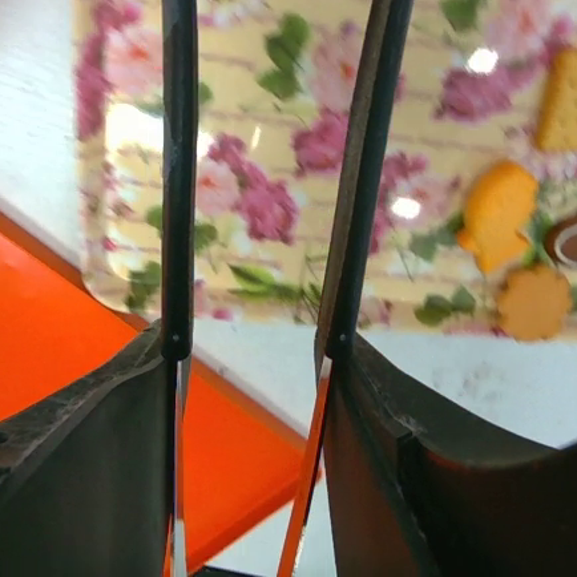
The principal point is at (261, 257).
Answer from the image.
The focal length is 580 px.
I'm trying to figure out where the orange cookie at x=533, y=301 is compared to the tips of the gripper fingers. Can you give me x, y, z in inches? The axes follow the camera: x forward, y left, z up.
(6.3, -5.8, -0.2)
